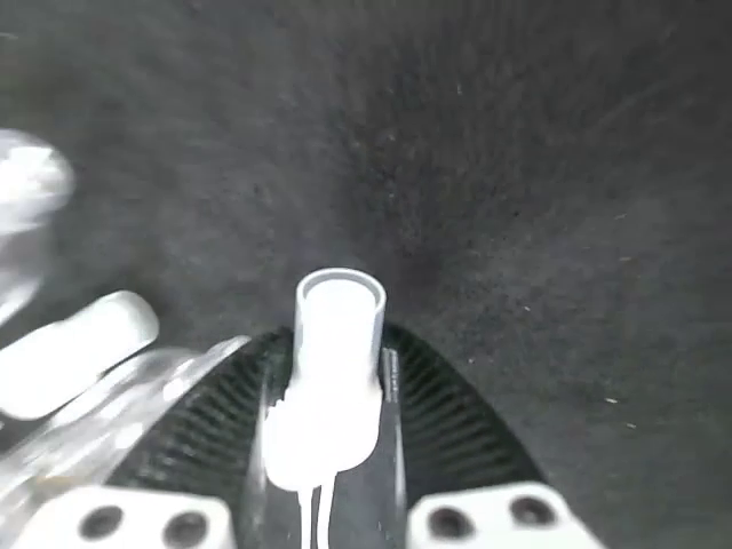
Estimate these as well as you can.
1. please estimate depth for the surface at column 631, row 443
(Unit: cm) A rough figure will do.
17cm.
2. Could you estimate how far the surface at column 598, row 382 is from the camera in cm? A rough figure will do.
15cm.
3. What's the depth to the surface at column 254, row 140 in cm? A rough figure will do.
12cm.
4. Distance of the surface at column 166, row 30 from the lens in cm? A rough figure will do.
11cm.
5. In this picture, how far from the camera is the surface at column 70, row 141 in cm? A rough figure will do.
12cm.
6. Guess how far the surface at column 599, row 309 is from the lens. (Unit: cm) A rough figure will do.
14cm.
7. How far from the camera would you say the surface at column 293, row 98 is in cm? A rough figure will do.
12cm.
